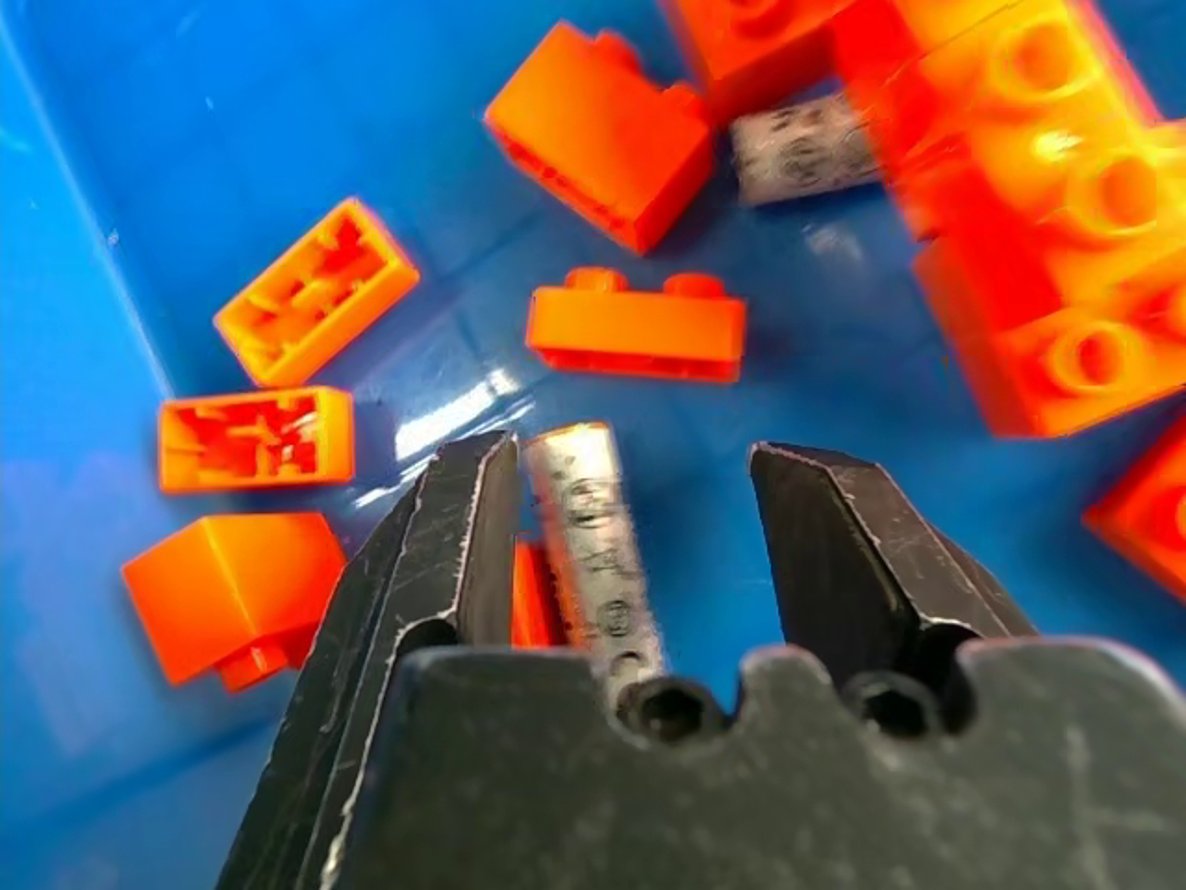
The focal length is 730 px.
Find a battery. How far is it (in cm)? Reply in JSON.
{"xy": [595, 547], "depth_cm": 10.4}
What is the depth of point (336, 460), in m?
0.116
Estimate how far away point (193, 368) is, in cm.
13.4
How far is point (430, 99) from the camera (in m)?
0.132
